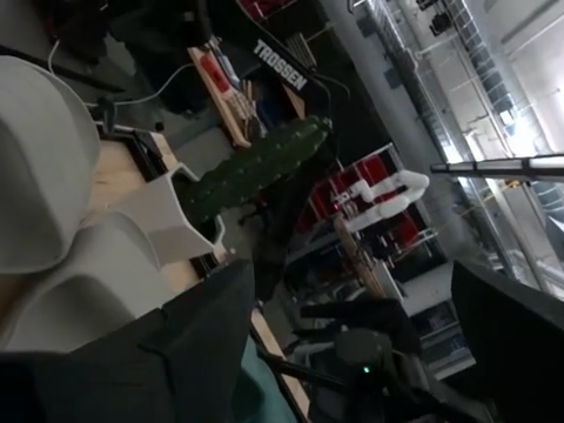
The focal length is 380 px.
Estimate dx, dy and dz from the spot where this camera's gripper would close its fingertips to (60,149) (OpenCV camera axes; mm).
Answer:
(-149, -56, 126)

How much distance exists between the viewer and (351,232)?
272.2 cm

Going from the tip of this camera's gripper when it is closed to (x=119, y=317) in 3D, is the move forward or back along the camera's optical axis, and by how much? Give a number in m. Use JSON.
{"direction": "forward", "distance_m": 0.133}

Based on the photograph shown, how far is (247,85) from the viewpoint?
101.42 inches

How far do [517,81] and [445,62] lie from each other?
1.06 meters

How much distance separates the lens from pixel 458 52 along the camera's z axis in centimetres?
410.4

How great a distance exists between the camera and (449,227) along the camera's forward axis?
195.95 inches

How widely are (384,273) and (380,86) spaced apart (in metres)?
3.23

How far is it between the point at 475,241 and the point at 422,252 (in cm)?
73.8

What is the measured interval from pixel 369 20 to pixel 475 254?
135.53 inches

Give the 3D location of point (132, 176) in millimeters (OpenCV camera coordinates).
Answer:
(-280, -65, 749)

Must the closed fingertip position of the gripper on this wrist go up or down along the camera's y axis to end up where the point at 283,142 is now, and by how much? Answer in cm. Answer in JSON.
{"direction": "up", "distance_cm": 11.6}

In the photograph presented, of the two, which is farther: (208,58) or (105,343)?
(208,58)

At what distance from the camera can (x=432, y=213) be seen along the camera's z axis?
4.98 meters

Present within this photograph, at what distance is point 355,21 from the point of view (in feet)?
16.22

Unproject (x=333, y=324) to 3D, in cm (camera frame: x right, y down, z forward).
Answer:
(32.9, 71.8, 238.1)

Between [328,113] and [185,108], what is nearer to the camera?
[328,113]

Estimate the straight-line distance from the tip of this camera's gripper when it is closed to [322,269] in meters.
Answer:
3.46

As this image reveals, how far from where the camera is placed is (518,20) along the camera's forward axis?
130.35 inches

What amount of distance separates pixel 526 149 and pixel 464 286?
176.28 inches

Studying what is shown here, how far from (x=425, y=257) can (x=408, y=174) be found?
2861 mm

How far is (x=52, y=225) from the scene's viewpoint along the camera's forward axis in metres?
0.22

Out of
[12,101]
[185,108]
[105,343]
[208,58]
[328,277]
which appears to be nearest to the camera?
[105,343]

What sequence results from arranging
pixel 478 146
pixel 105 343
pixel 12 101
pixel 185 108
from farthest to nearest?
pixel 478 146 → pixel 185 108 → pixel 12 101 → pixel 105 343

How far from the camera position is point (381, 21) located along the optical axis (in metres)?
4.88

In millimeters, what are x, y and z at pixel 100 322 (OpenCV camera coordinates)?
(-110, 68, 243)

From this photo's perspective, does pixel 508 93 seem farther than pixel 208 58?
Yes
